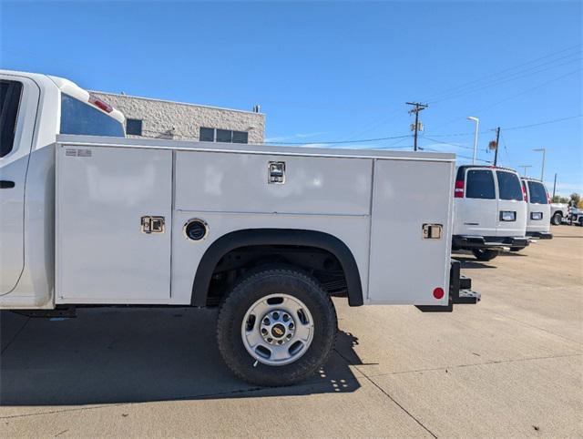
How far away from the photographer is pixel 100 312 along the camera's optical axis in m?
5.44

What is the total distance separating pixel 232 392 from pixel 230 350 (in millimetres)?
329

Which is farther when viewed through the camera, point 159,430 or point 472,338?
point 472,338

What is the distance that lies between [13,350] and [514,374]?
464 cm

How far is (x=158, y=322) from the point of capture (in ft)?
16.9

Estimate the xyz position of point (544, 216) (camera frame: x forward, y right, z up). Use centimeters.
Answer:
(1239, 717, 9)

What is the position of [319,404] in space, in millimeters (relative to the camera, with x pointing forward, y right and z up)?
(3268, 208, -1387)

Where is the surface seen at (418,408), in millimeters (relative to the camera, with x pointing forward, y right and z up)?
(3273, 953, -1417)

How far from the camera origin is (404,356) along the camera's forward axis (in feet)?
14.2

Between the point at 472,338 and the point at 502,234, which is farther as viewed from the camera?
the point at 502,234

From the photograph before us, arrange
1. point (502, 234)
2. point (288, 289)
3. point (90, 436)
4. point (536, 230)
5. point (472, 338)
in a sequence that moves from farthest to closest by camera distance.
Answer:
point (536, 230) > point (502, 234) > point (472, 338) > point (288, 289) > point (90, 436)

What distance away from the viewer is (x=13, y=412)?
3.03 m

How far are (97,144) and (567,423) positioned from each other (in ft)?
13.0

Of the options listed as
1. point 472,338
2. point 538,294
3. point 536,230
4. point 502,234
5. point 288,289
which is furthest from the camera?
point 536,230

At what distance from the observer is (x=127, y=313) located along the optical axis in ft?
17.9

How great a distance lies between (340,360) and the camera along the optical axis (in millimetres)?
4156

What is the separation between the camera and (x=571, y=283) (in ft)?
28.7

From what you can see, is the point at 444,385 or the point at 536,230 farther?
the point at 536,230

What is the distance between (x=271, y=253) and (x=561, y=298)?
19.9 feet

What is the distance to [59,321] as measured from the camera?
5023mm

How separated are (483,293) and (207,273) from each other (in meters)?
5.70

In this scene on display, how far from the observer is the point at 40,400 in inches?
126

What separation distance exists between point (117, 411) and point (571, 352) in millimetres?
4493
